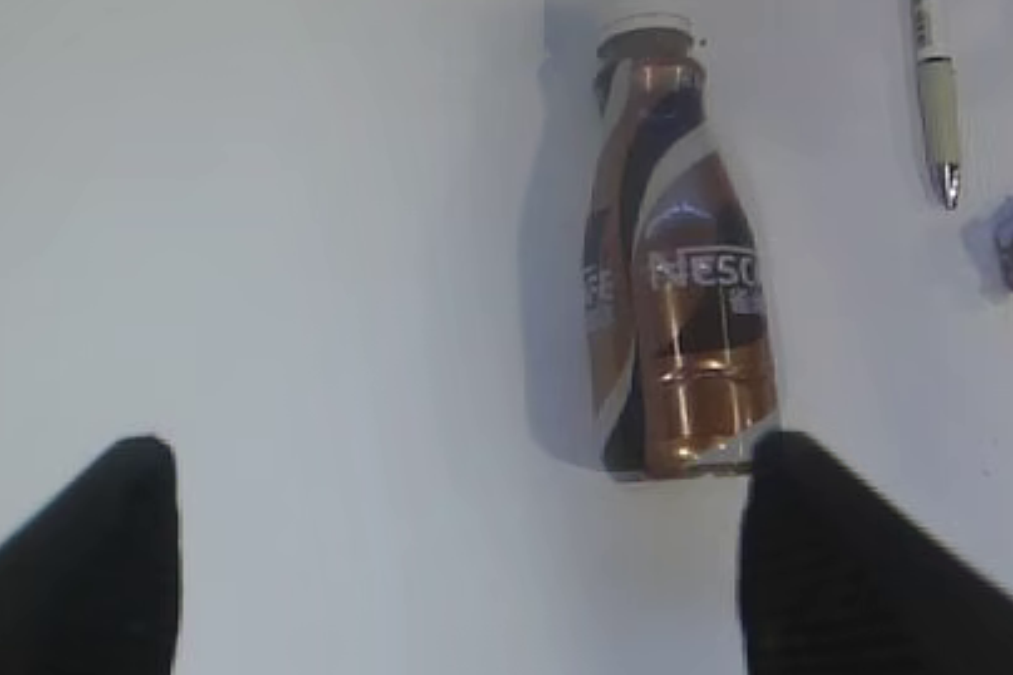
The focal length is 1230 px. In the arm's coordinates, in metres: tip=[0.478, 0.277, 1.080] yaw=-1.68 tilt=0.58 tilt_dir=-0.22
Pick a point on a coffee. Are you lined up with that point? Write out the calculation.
Coffee: pixel (668, 277)
Going straight down, the gripper lands at: (380, 478)
Offset right in the picture ≈ 0.088 m
Offset up in the picture ≈ 0.062 m
Picture right, in the arm's axes = (cos(yaw), sin(yaw)) = (cos(-1.68), sin(-1.68)) = (-0.109, -0.994)
Picture up, in the arm's axes = (-sin(yaw), cos(yaw)) = (0.994, -0.109)
Move = offset right * picture right + offset up * picture up = 0.088 * (-0.109, -0.994) + 0.062 * (0.994, -0.109) = (0.052, -0.094) m
Goal = tip + move = (0.478, 0.277) + (0.052, -0.094) = (0.530, 0.183) m
Distance to move = sqrt(0.052^2 + (-0.094)^2) = 0.107 m
Lined up (within 0.02 m)? 0.107 >= 0.02, so no
